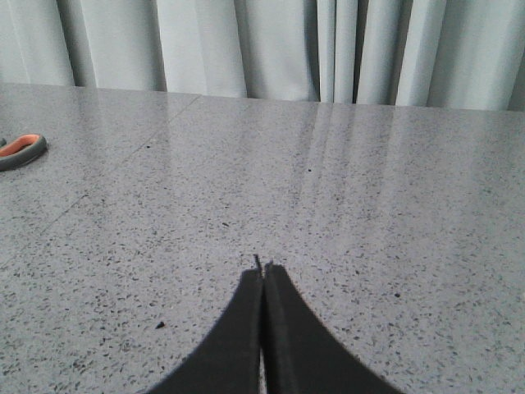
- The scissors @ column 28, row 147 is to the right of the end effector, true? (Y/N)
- N
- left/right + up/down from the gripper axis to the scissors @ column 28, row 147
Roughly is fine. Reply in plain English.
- To line the gripper up with the scissors @ column 28, row 147 in its own frame, it should move 23cm to the left and 3cm down.
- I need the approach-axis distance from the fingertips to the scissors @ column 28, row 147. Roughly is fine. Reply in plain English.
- Along the tool axis, the scissors @ column 28, row 147 sits beyond the tool tip by 29cm.
